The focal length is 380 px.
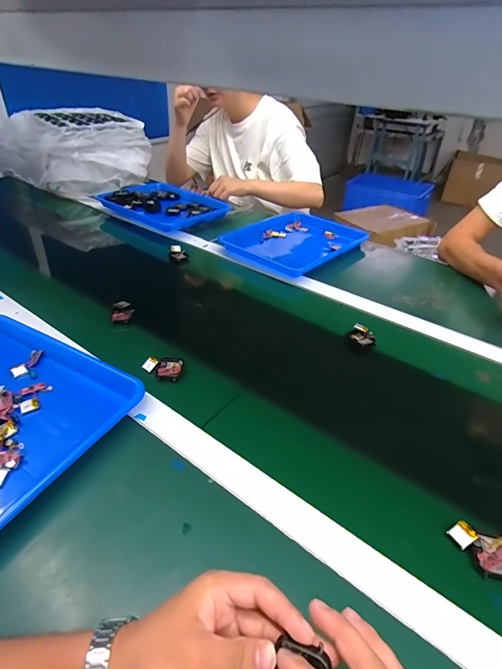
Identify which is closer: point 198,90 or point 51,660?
point 51,660

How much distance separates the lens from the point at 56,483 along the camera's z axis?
0.395 m

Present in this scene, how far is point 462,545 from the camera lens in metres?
0.369

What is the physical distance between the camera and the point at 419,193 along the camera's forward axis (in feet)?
8.083

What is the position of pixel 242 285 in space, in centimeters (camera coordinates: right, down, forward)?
(-3.4, -18.7, 147.0)

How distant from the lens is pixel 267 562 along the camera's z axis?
35.0 centimetres

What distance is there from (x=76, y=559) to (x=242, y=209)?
2.992ft

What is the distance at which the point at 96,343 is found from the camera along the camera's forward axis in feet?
5.418

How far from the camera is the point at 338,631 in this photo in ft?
0.786

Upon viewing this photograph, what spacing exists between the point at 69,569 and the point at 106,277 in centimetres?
156.0

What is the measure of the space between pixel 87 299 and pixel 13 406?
1.301 m

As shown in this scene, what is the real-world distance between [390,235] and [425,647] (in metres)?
2.069

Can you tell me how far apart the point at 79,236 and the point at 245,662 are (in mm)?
1281

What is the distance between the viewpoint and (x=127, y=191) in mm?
1082

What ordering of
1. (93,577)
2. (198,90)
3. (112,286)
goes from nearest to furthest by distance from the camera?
(93,577), (198,90), (112,286)

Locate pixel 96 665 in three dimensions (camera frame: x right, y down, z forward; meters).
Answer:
(-0.099, 0.212, 0.245)

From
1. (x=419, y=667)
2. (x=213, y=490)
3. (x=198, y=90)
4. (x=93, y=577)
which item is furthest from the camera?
(x=198, y=90)

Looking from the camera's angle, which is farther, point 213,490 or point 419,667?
point 213,490

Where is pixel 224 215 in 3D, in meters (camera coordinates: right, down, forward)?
(-0.070, -0.318, 1.025)

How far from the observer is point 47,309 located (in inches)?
58.35

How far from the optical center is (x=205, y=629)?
25.5 cm

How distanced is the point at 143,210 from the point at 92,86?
497 mm
